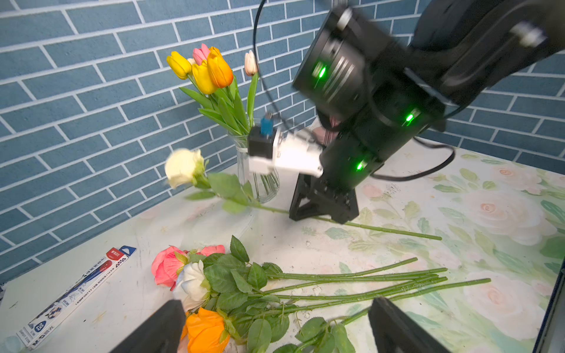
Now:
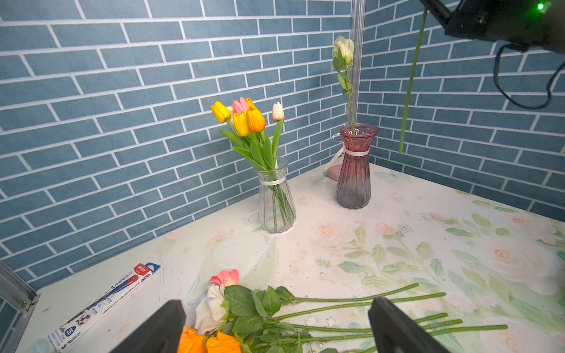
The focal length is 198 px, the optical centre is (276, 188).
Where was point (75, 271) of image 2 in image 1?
[43, 261]
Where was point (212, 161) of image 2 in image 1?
[183, 129]
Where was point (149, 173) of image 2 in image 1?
[108, 147]
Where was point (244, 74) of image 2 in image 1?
[208, 17]
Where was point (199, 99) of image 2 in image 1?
[154, 51]
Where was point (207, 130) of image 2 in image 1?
[170, 91]
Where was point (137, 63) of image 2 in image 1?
[62, 3]
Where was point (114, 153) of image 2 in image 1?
[58, 125]
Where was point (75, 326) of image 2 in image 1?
[45, 321]
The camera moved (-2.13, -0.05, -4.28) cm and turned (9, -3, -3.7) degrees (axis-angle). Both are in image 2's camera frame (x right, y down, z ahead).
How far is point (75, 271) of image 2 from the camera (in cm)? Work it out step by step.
Same point in image 1: (43, 261)
Lens distortion: small, but non-square pixels can throw off triangulation
Depth by eye ≈ 53.0 cm
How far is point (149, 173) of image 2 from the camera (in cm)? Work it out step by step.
Same point in image 1: (108, 147)
Lens distortion: small
Without the rotation = (108, 147) rotated by (-9, 3, 3.7) degrees = (130, 170)
Shift in x = 130 - 149 = -19 px
Pixels from centre = 130 - 276 = -146 px
Depth = (focal length · move right - pixels from centre · move ahead) / shift = (198 · (-2.13) - (-146) · (-4.28)) / (-19) = (-421.74 - 624.88) / (-19) = -1046.62 / (-19) = 55.1 cm
